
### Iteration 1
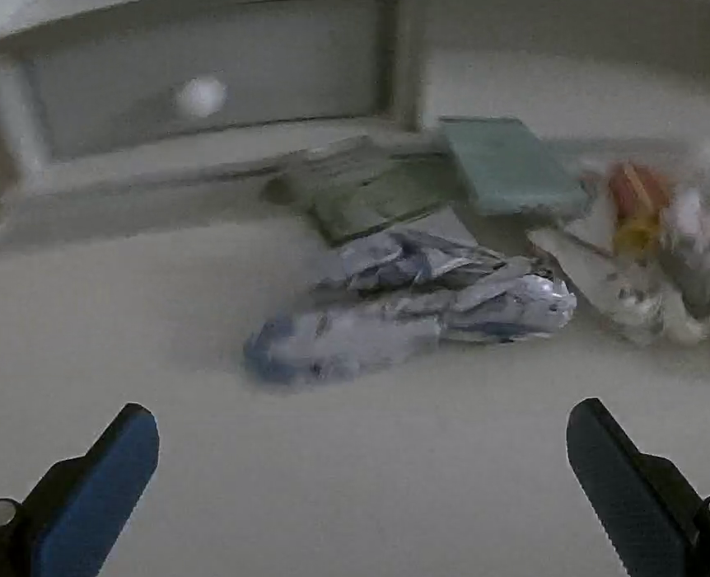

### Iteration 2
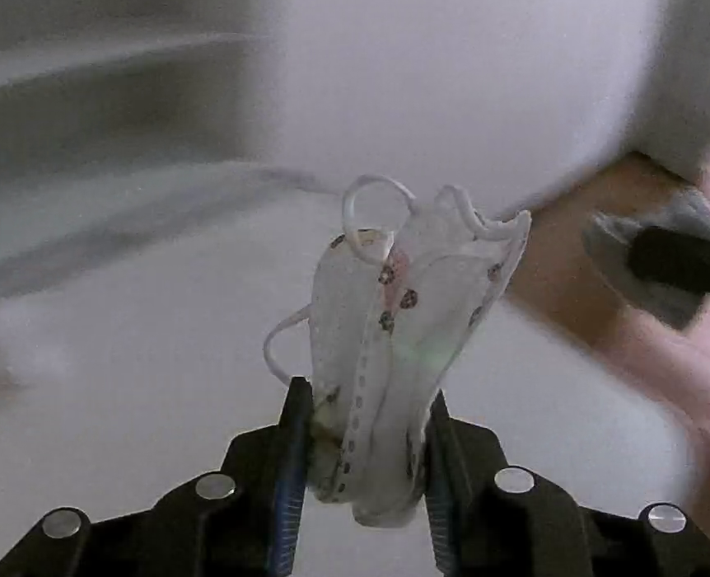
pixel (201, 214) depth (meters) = 0.352
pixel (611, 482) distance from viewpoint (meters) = 0.221
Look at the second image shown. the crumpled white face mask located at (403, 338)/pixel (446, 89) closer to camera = crumpled white face mask located at (403, 338)
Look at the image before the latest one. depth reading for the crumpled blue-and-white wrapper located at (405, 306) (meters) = 0.194
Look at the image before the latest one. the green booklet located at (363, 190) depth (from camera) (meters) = 0.256
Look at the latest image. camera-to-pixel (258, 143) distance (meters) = 0.453
